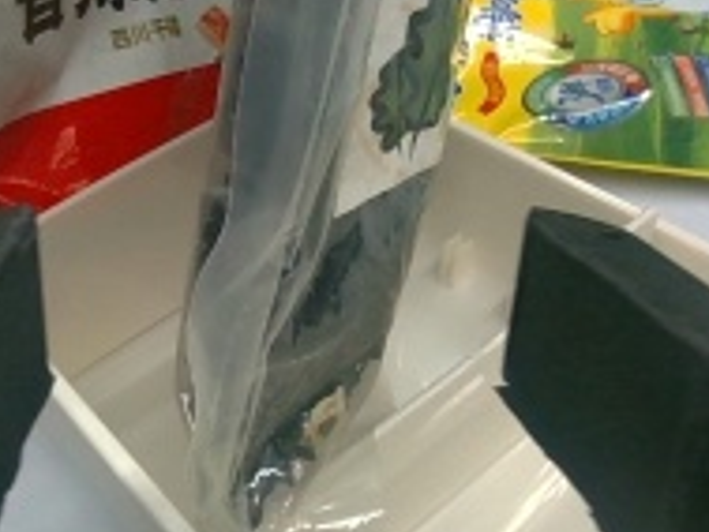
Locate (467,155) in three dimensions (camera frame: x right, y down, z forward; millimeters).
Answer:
(30, -30, 235)

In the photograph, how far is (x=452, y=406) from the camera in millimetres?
227

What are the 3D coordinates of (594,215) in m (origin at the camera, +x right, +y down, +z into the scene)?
(0.058, -0.012, 0.213)

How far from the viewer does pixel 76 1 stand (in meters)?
0.204

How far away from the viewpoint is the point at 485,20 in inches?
13.62

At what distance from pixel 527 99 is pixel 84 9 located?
6.86 inches

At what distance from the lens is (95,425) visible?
0.115m

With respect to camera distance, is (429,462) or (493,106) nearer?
(429,462)

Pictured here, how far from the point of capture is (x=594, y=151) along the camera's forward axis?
0.300m

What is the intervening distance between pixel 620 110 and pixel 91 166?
0.191 metres

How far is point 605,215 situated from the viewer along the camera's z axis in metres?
0.211

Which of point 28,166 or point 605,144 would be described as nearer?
point 28,166

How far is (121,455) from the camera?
11.1 centimetres

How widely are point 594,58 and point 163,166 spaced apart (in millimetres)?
185

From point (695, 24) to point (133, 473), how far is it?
0.291m

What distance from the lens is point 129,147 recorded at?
0.739 ft

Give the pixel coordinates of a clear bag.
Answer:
[316,286]

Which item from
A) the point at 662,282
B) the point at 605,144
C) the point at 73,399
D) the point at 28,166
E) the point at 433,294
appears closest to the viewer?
the point at 662,282
